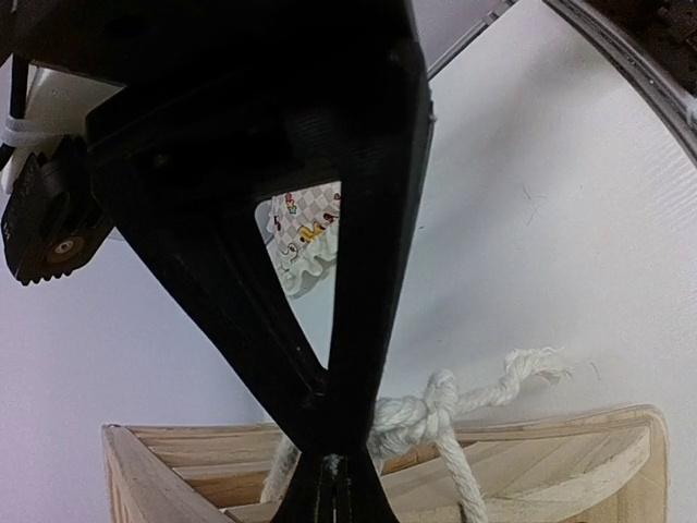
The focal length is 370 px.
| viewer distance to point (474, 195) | 14 inches |
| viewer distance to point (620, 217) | 9 inches |
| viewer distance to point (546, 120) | 12 inches |
